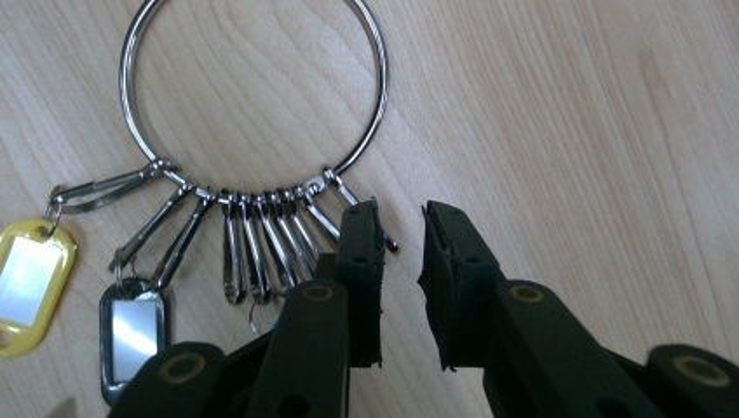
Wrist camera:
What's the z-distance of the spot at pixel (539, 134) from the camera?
Roughly 13.9 cm.
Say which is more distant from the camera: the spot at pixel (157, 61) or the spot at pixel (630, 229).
Probably the spot at pixel (630, 229).
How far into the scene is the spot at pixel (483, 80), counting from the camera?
Looks like 13.6 cm.
